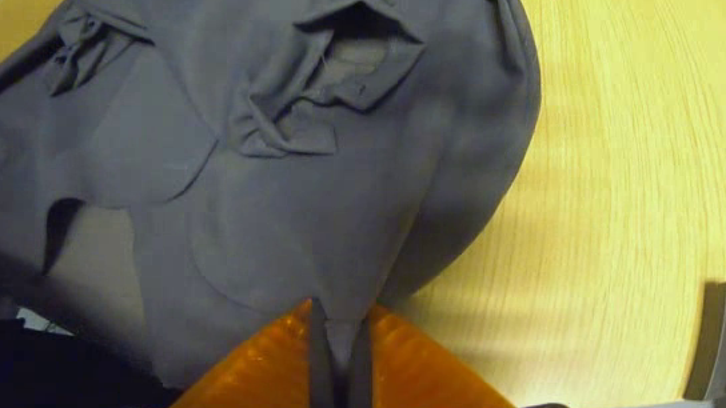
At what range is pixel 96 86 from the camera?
0.266 m

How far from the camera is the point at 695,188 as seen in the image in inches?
7.42

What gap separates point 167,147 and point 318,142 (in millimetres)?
93

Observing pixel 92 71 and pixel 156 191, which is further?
pixel 92 71

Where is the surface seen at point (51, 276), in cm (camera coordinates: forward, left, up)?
(20.0, 17.8, -5.8)

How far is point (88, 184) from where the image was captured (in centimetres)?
22.5

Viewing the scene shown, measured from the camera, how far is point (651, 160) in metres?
0.201

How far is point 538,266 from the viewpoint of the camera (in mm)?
192

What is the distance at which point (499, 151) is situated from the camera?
0.675 ft

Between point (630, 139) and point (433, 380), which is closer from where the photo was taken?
point (433, 380)

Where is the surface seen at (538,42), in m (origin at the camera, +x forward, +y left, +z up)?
(0.245, -0.118, 0.115)

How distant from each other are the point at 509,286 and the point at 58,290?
23.8 centimetres

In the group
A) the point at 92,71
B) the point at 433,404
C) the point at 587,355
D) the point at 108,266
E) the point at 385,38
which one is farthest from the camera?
the point at 92,71

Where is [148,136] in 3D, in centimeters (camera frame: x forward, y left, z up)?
(23.6, 13.1, 4.3)

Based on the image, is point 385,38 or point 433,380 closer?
point 433,380

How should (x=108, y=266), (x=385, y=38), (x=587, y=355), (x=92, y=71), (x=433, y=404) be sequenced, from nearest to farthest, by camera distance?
(x=433, y=404), (x=587, y=355), (x=108, y=266), (x=385, y=38), (x=92, y=71)

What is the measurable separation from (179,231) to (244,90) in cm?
9.7

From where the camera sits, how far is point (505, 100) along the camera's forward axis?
0.212m

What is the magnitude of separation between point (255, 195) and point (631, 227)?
192 mm

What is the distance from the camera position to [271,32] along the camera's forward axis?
0.238 m

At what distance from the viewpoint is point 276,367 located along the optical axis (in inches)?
4.19

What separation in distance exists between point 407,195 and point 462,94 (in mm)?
72

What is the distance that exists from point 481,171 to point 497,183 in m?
0.010
